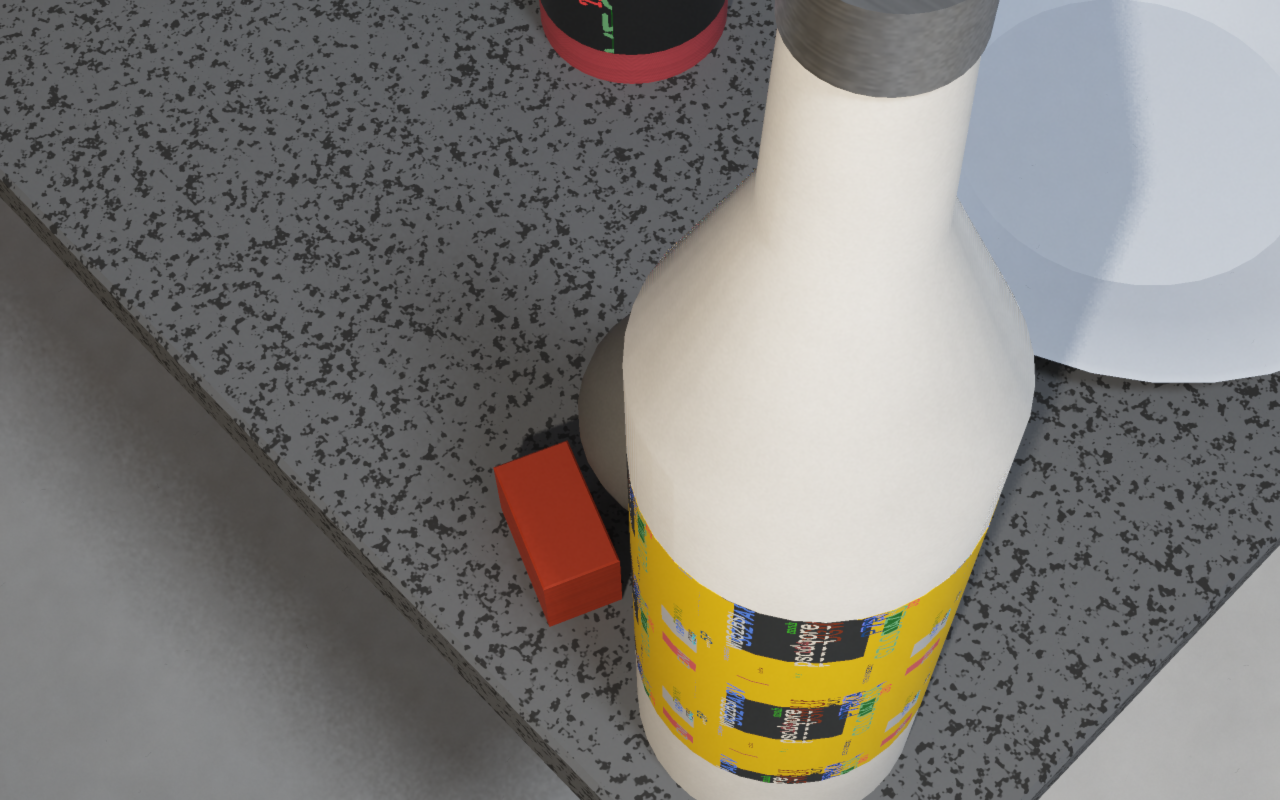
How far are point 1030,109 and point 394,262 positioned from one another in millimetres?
210

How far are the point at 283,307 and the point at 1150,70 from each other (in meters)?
0.29

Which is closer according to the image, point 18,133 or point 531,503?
point 531,503

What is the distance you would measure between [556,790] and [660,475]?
0.88 m

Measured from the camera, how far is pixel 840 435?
30.2 centimetres

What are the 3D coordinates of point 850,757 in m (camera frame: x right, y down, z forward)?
(0.051, 0.086, 0.436)

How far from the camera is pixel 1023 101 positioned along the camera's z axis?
1.928 ft

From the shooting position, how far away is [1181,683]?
1205 millimetres

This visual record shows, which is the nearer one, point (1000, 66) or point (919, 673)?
point (919, 673)

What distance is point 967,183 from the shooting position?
1.879 ft

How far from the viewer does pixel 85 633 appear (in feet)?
4.04

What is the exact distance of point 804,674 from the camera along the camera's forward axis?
377 millimetres

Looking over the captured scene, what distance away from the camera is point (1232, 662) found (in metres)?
1.21

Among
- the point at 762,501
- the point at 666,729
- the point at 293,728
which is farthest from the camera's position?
the point at 293,728

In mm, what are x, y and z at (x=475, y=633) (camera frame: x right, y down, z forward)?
(-46, 65, 509)

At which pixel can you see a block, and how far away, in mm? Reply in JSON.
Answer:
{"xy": [559, 533], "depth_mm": 492}

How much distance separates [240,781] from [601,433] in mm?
780

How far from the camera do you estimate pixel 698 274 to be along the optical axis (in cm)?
30.8
